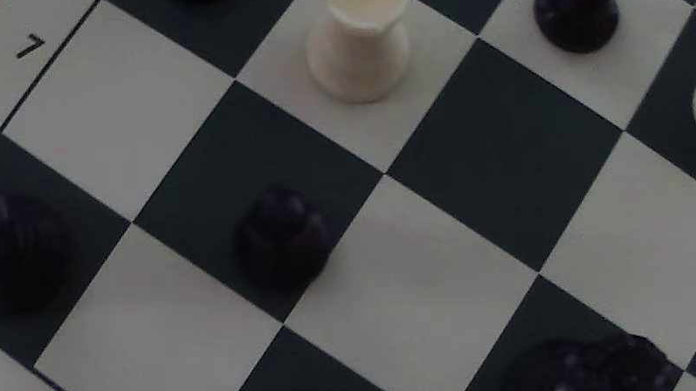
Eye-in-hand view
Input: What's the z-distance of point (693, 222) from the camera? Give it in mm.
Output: approximately 218 mm
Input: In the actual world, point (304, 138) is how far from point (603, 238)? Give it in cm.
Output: approximately 6.4 cm
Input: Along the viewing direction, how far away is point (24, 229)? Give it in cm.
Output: approximately 19.7 cm
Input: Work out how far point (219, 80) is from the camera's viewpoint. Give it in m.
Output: approximately 0.219 m
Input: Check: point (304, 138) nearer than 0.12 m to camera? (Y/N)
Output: N
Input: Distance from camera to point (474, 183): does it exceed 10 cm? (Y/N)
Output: Y
